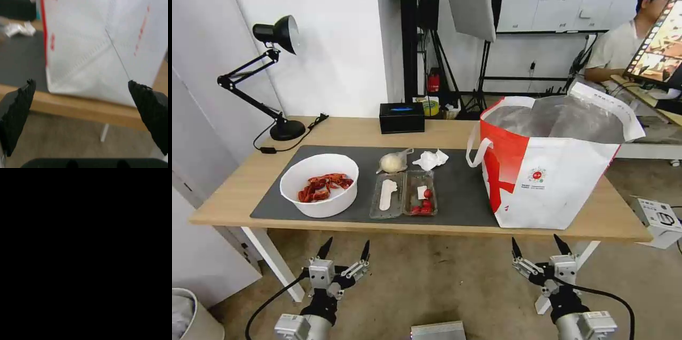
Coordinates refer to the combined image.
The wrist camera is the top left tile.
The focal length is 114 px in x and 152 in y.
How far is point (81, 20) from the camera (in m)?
0.188
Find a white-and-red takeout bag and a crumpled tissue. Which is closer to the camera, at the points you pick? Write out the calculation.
White-and-red takeout bag: at (110, 46), depth ≈ 19.5 cm
Crumpled tissue: at (18, 29), depth ≈ 48.7 cm
Comparison: 19.5 < 48.7
Closer: white-and-red takeout bag
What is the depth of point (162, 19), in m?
0.179
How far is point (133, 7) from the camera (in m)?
0.174
